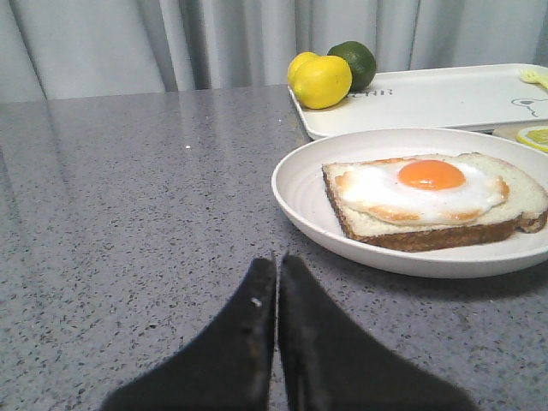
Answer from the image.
whats closer to the camera the spot at (x=63, y=181) or the spot at (x=198, y=318)
=> spot at (x=198, y=318)
need distance the spot at (x=63, y=181) to the spot at (x=454, y=95)
[centimetres] Number only.
=> 47.6
Is the camera more than 37 centimeters away from the spot at (x=454, y=95)?
=> Yes
